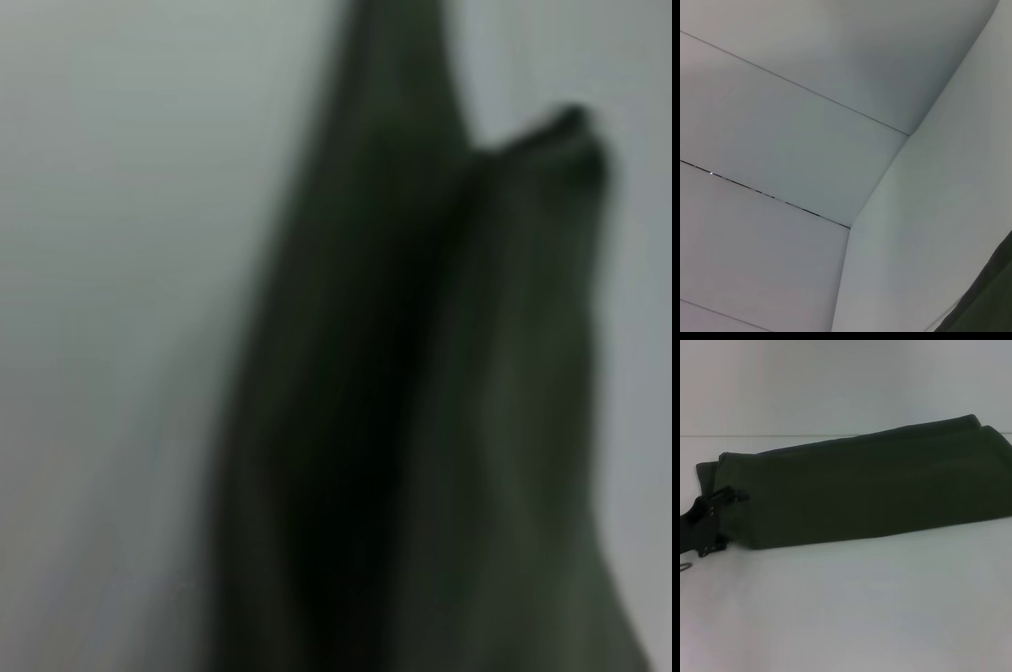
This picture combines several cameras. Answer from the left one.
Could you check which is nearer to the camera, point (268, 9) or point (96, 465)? Going with point (96, 465).
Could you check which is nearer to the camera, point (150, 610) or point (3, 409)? Going with point (3, 409).
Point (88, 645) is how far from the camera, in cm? 16.3 cm or so.
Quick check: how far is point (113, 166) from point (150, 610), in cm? roughly 6.2 cm
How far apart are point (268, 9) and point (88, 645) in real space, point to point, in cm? Best guess: 11.1 cm.
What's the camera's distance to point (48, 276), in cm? Its depth is about 15.5 cm.
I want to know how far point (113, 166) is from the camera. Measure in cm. It's roughly 16.8 cm from the lens.
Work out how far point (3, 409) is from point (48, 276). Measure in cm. Approximately 1.8 cm.
